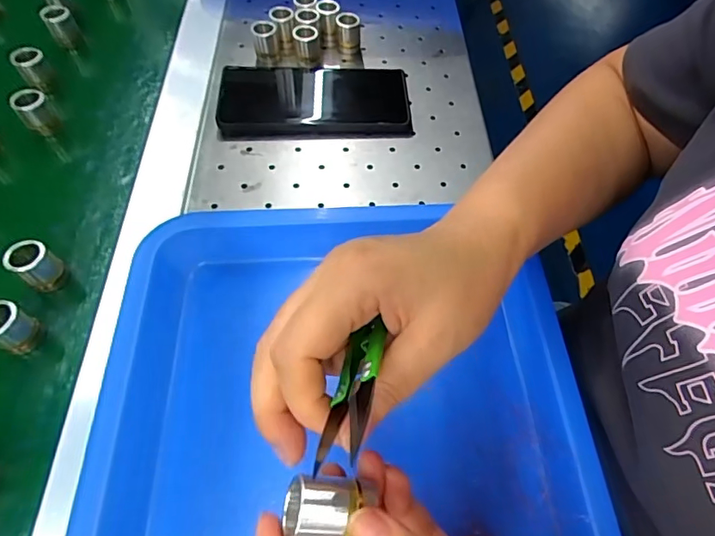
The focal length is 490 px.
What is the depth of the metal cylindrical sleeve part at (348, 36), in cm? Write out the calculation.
Edges: (349, 12), (349, 55)
True size ≈ 4.2 cm
Size in pixels = 55 - 12 = 43 px
Depth = focal length · true size / size in pixels = 490 · 4.2 / 43 = 47.9 cm
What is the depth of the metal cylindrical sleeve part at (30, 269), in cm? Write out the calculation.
Edges: (9, 246), (63, 283)
True size ≈ 4.3 cm
Size in pixels = √((63 - 9)² + (283 - 246)²) = 65 px
Depth = focal length · true size / size in pixels = 490 · 4.3 / 65 = 32.4 cm
